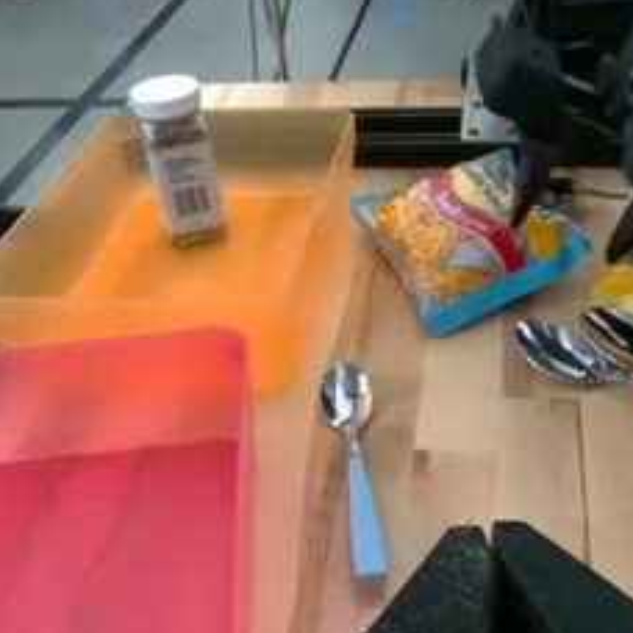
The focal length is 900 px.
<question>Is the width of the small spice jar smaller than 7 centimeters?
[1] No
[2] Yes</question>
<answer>[2] Yes</answer>
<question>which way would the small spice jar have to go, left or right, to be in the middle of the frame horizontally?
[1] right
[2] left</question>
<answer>[1] right</answer>
